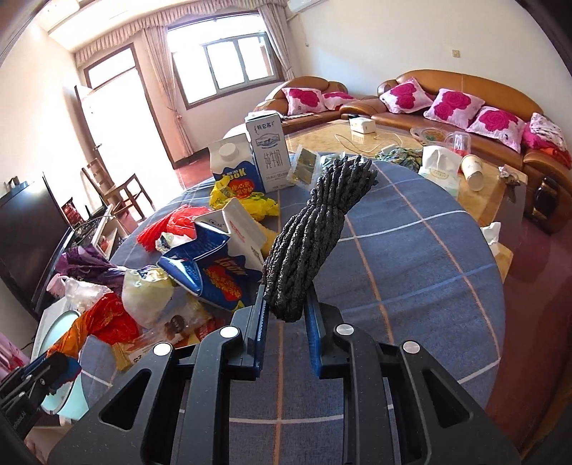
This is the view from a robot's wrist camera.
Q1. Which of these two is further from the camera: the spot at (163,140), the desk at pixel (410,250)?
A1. spot at (163,140)

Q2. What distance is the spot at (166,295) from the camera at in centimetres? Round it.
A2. 17

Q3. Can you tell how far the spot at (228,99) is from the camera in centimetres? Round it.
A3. 312

